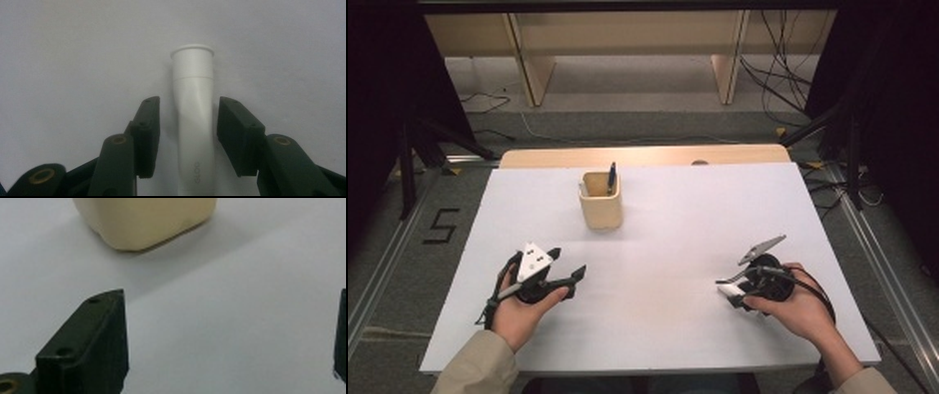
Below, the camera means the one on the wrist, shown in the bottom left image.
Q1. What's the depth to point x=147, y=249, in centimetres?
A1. around 24 cm

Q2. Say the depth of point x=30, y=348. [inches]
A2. around 8 in

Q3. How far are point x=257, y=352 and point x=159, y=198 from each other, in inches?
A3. around 4 in

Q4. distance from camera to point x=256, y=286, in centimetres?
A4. around 21 cm

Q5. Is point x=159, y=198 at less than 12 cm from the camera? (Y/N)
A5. N

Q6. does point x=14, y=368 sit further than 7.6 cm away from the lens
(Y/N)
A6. Y

